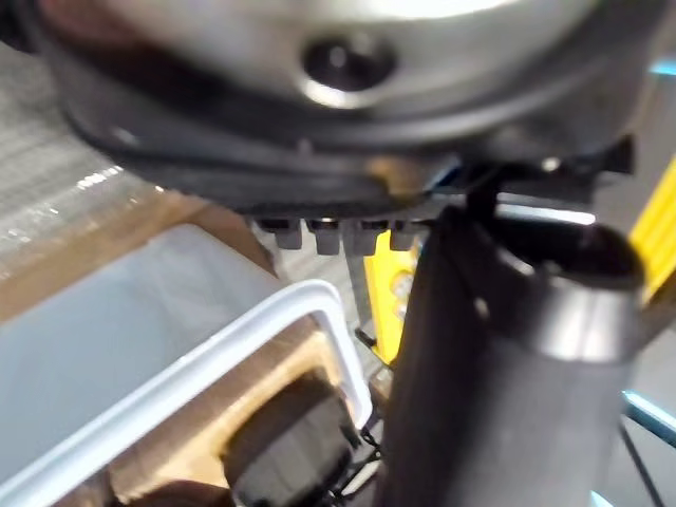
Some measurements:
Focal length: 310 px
Operator: Need depth of the point at x=455, y=18 from the camera.
Robot: ~0.036 m
Operator: What's the depth to the point at x=27, y=239?
Robot: ~0.551 m
Operator: the depth at the point at x=385, y=464?
Robot: ~0.072 m
Operator: Tell me if the point at x=270, y=367 is farther away than the point at x=332, y=39.
Robot: Yep
